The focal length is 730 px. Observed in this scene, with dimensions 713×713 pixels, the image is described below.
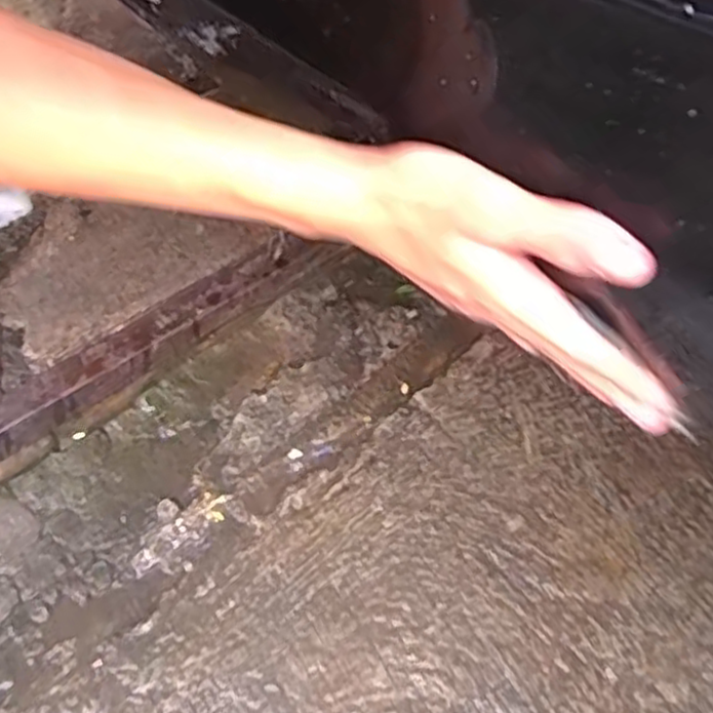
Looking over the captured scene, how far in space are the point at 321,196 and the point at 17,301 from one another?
2.449ft

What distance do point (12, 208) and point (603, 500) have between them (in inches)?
36.10

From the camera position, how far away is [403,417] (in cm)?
102.7

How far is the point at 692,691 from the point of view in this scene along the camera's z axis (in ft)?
2.96

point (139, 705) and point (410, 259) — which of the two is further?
point (139, 705)

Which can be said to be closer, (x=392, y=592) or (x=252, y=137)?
(x=252, y=137)

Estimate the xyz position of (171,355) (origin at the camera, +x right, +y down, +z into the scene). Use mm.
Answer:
(-249, -4, 960)

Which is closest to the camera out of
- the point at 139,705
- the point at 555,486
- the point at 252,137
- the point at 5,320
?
the point at 252,137

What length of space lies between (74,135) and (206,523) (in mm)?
697

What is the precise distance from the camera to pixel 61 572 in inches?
33.58

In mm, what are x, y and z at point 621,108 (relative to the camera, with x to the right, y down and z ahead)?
(130, -126, 368)

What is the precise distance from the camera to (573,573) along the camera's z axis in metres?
0.94

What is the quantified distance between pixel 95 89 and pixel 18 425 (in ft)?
2.07

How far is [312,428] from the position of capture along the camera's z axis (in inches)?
39.17

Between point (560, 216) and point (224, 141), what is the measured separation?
0.457 ft

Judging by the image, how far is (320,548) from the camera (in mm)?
915

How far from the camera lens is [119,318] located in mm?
921

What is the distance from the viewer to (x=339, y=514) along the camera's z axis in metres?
0.94

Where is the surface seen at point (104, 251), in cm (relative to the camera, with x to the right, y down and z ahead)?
(-35.8, -14.9, 98.2)

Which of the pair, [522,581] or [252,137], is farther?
[522,581]

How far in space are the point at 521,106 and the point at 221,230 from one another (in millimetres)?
714

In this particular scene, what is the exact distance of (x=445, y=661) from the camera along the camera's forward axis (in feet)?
2.85

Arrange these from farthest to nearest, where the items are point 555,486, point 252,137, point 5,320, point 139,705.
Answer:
1. point 555,486
2. point 5,320
3. point 139,705
4. point 252,137
